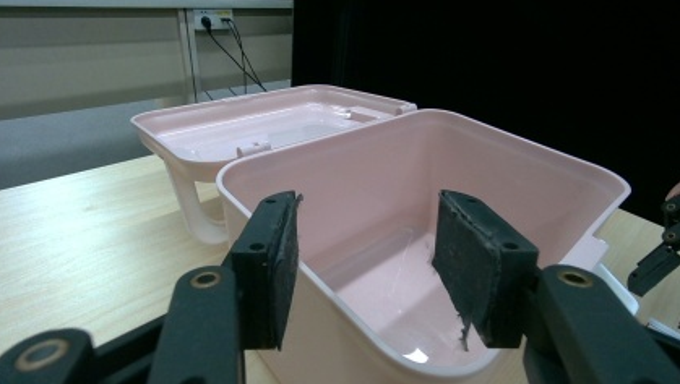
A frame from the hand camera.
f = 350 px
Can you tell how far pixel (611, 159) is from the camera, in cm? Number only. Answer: 81.0
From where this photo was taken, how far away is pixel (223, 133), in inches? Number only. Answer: 12.9
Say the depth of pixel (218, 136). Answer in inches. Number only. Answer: 12.7
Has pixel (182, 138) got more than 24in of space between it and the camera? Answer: no
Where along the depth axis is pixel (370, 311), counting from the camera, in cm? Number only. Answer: 26.8
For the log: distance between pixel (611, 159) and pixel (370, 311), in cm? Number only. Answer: 82.9
